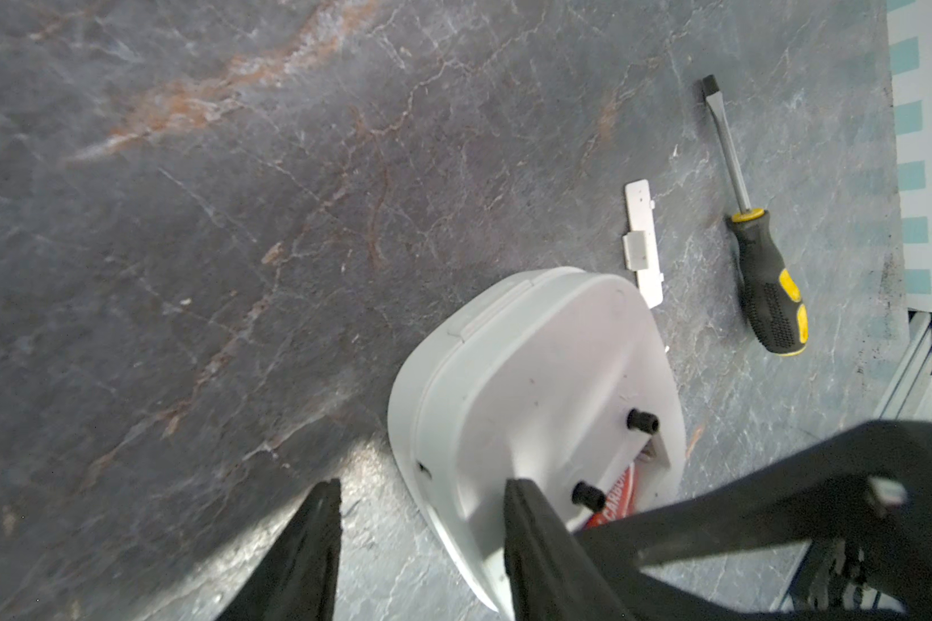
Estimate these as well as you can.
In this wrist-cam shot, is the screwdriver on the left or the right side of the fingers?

right

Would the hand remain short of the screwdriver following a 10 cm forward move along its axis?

Yes

